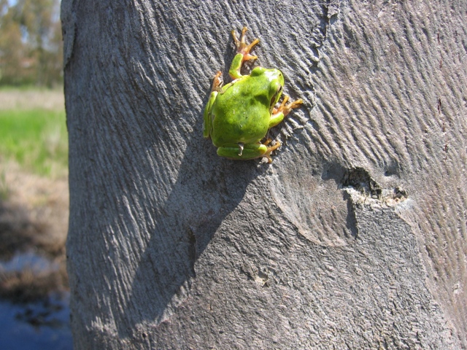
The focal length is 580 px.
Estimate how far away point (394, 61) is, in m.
0.188
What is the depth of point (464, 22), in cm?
19.3
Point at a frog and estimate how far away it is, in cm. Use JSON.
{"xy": [245, 106], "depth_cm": 20.1}
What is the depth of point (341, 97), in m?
0.190
